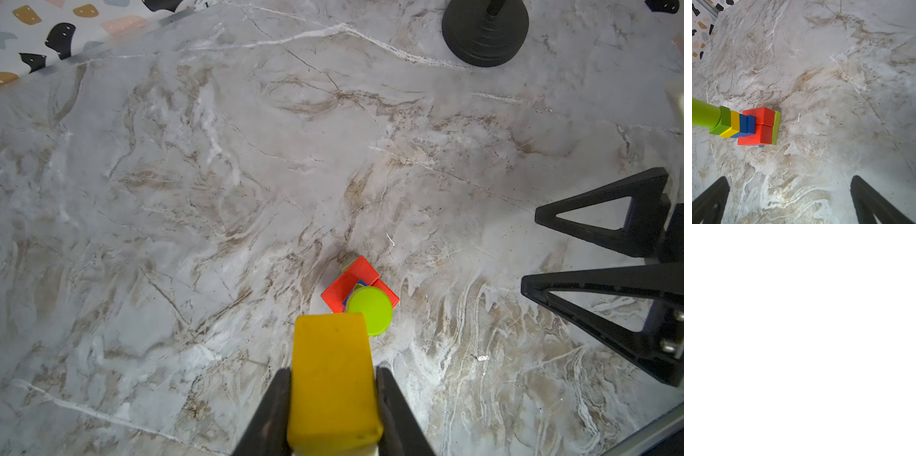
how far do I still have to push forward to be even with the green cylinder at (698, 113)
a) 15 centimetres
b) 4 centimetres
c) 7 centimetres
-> c
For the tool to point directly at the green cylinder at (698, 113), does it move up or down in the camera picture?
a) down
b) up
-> b
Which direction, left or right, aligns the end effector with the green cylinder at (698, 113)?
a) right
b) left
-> b
